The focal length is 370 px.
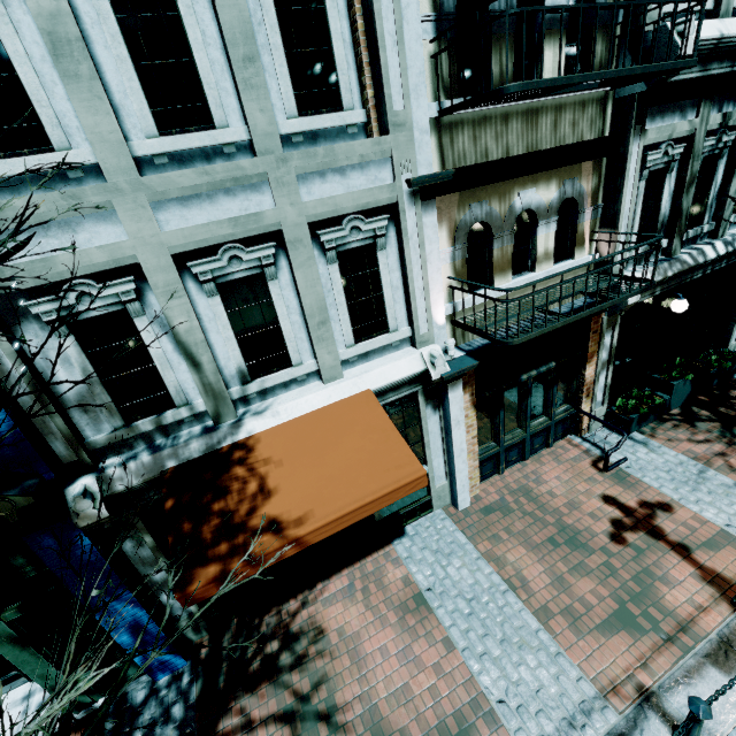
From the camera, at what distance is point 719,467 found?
24.4ft

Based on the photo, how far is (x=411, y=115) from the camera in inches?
182

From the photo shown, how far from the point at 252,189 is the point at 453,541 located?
264 inches

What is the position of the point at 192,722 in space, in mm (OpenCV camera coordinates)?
(-2500, 5058, 5246)

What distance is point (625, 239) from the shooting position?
22.7ft

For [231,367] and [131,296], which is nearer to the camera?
[131,296]

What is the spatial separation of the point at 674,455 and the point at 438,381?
5.91m

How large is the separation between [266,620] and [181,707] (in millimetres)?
1510

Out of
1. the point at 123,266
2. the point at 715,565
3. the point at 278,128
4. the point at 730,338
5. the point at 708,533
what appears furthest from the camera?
the point at 730,338

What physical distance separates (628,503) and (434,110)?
300 inches

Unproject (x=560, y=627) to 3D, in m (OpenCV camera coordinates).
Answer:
(2.88, 3.88, 5.50)

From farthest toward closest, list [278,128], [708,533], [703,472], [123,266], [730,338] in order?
[730,338] → [703,472] → [708,533] → [278,128] → [123,266]

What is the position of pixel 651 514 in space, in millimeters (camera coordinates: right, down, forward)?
(5248, 2714, 6812)

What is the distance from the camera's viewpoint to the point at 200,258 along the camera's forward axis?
4.38 metres

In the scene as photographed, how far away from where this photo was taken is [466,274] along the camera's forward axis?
6.14 metres

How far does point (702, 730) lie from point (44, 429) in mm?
8398

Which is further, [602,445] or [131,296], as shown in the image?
[602,445]

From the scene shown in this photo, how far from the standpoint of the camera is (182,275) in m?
4.37

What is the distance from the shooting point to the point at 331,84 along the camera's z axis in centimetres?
458

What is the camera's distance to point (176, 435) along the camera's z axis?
498 centimetres

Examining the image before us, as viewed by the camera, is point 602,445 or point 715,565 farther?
point 602,445

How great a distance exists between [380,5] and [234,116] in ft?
6.62

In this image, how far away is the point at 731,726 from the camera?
431cm
